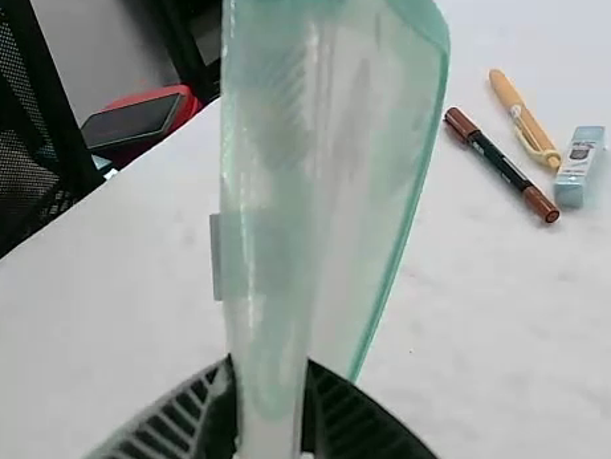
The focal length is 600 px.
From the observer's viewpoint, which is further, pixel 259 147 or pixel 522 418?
pixel 522 418

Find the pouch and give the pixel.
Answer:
[310, 138]

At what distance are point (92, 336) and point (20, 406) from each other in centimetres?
5.1

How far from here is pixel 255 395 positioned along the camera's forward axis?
127mm

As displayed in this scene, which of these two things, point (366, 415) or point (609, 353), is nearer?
point (366, 415)

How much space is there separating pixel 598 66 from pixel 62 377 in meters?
0.38

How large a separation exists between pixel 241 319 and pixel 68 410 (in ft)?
0.68

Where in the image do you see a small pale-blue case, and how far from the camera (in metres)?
[581,166], 0.327 metres

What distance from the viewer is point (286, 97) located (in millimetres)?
138

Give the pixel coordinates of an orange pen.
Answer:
(522, 117)

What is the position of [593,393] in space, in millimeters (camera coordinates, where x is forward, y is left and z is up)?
(233, -111, -63)

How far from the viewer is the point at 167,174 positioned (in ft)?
1.45

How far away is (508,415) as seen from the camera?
0.23 m

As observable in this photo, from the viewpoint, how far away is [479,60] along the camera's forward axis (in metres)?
0.45

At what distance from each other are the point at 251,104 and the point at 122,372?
0.704ft

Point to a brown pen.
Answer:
[501, 166]

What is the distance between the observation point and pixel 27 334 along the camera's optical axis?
1.146 ft

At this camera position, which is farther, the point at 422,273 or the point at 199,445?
the point at 422,273

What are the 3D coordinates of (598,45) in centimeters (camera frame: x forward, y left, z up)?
(41.8, -19.6, 12.3)

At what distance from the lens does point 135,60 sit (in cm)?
211.4

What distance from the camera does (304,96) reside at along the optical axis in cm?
14.0
